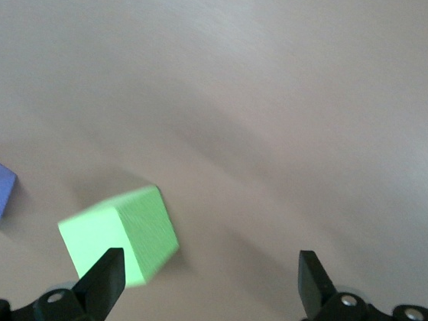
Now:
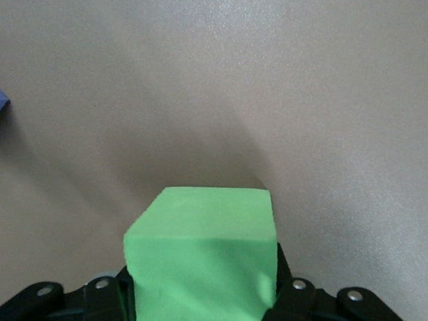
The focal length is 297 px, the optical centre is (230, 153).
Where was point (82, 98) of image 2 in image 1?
[44, 163]
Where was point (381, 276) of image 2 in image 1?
[236, 224]
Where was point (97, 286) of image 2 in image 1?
on the gripper
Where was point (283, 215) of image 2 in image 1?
[163, 199]
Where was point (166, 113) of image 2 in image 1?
[84, 159]
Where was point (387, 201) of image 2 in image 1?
[218, 174]
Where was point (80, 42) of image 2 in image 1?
[35, 135]
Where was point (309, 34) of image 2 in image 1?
[137, 92]
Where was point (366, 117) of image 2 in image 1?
[184, 128]
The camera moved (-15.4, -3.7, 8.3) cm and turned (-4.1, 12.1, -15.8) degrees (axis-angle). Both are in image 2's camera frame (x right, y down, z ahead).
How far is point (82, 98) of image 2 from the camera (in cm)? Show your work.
Same point in image 1: (44, 163)
Lens distortion: small
Without the rotation = (44, 163) rotated by (4.1, -12.1, 15.8) degrees = (-51, 71)
Shift in x = -51 − 82 = -133 px
Pixels from centre = -51 − 230 = -281 px
Depth = (focal length × move right − pixels from centre × move ahead) / shift = (297 × (-15.4) − (-281) × 8.3) / (-133) = (-4573.8 − (-2332.3)) / (-133) = -2241.5 / (-133) = 16.9 cm
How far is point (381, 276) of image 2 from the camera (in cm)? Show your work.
Same point in image 1: (236, 224)
Lens distortion: small
Without the rotation = (236, 224) rotated by (4.1, -12.1, 15.8) degrees = (157, 194)
Shift in x = 157 − 381 = -224 px
Pixels from centre = 157 − 230 = -73 px
Depth = (focal length × move right − pixels from centre × move ahead) / shift = (297 × (-15.4) − (-73) × 8.3) / (-224) = (-4573.8 − (-605.9)) / (-224) = -3967.9 / (-224) = 17.7 cm
